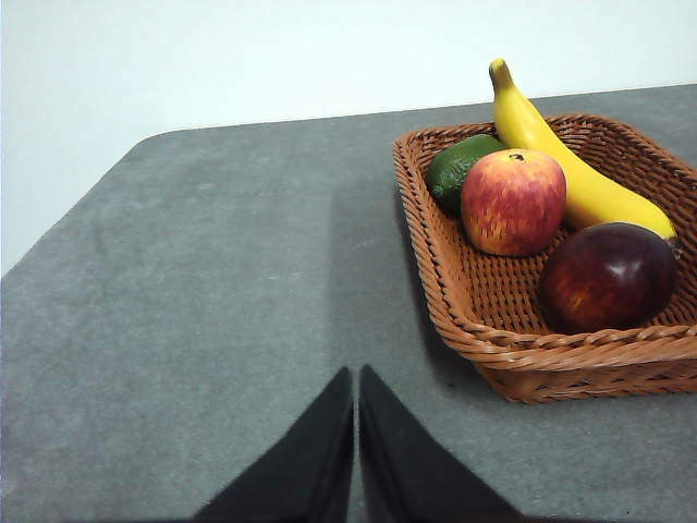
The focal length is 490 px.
I'm checking: point (586, 142) further than 30 centimetres from the camera?
A. Yes B. No
Answer:
A
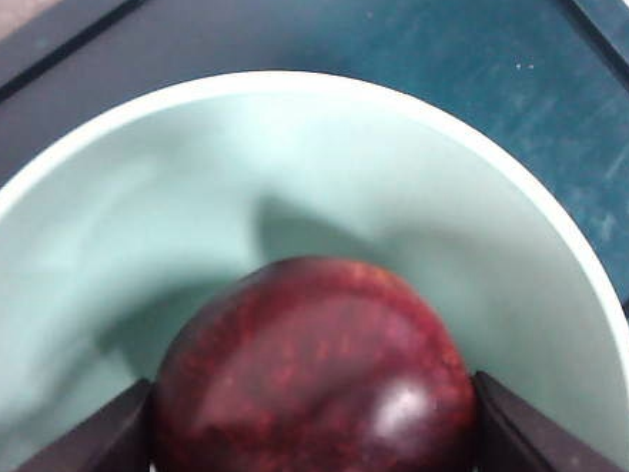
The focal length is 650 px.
I'm checking: the plum at (313, 452) further than 20 centimetres from the camera?
A. No B. Yes
Answer:
A
